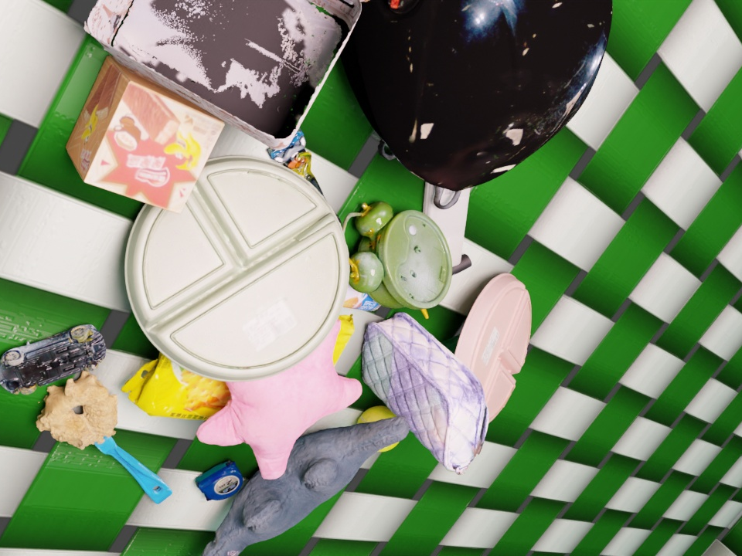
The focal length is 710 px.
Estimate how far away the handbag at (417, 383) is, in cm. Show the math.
Opposite edges: (367, 325), (481, 447)
Actual size: about 21.3 cm
Size in pixels = sqrt((481 - 367)^2 + (447 - 325)^2) = 167 px
Distance = focal length * actual size / size in pixels = 710 * 21.3 / 167 = 90.6 cm
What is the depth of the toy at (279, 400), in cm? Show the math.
Opposite edges: (211, 444), (337, 320)
Actual size: about 19.3 cm
Size in pixels = sqrt((337 - 211)^2 + (444 - 320)^2) = 177 px
Distance = focal length * actual size / size in pixels = 710 * 19.3 / 177 = 77.4 cm
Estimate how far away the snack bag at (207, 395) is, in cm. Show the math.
Opposite edges: (121, 388), (350, 338)
Actual size: about 27.0 cm
Size in pixels = sqrt((350 - 121)^2 + (388 - 338)^2) = 234 px
Distance = focal length * actual size / size in pixels = 710 * 27.0 / 234 = 81.9 cm
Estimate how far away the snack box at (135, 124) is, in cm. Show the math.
Opposite edges: (81, 110), (201, 170)
Actual size: about 11.8 cm
Size in pixels = sqrt((201 - 81)^2 + (170 - 110)^2) = 134 px
Distance = focal length * actual size / size in pixels = 710 * 11.8 / 134 = 62.5 cm
